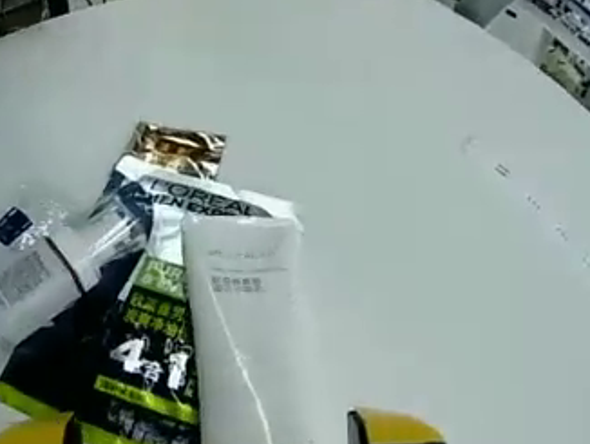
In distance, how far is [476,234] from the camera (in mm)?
257

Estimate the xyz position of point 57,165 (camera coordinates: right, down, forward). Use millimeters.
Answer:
(-151, -39, 210)

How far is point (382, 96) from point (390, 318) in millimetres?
229

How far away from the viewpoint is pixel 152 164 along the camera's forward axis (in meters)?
0.23

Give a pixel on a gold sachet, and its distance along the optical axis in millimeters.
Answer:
(171, 149), 237 millimeters

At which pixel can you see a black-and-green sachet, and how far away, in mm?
(120, 359), 145 mm

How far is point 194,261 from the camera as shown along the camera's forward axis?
0.576 feet

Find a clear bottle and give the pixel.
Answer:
(17, 290)

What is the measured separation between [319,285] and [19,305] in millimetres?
146

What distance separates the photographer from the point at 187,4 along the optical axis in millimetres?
421

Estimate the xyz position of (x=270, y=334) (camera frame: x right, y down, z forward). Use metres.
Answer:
(-0.009, 0.046, 0.151)

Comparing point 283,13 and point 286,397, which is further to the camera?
point 283,13

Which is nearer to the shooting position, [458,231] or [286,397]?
[286,397]

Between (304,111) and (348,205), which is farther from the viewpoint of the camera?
(304,111)

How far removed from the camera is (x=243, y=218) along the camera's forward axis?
20.2cm

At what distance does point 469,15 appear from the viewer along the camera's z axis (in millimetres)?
1473

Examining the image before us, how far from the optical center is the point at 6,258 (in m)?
0.16

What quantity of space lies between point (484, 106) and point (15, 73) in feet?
1.68

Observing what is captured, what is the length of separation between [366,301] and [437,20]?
65.1 cm

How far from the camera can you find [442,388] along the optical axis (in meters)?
0.18
